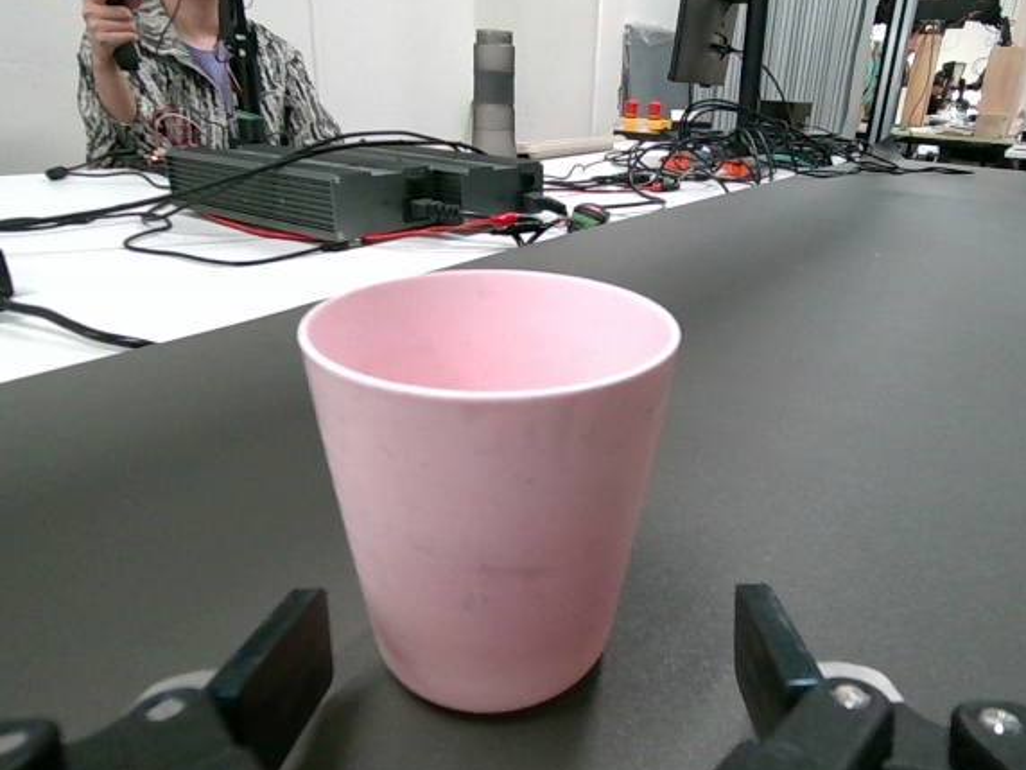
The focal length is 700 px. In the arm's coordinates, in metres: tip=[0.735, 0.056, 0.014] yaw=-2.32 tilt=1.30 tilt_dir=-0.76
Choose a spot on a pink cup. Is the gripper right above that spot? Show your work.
Pink cup: pixel (486, 471)
Where the gripper would land: (536, 658)
Offset right in the picture ~ -0.006 m
Offset up in the picture ~ -0.030 m, ignoring height (the point only appears above the landing spot because of the viewpoint)
Picture right, in the arm's axes = (cos(yaw), sin(yaw)) = (cos(-2.32), sin(-2.32)) = (-0.681, -0.732)
Picture up, in the arm's axes = (-sin(yaw), cos(yaw)) = (0.732, -0.681)
Move = offset right * picture right + offset up * picture up = -0.006 * (-0.681, -0.732) + (-0.030) * (0.732, -0.681) = (-0.018, 0.025) m
Goal = tip + move = (0.735, 0.056) + (-0.018, 0.025) = (0.717, 0.081) m
Length of the move = sqrt((-0.018)**2 + 0.025**2) = 0.031 m
Lined up (within 0.02 m)? 0.031 >= 0.02, so no
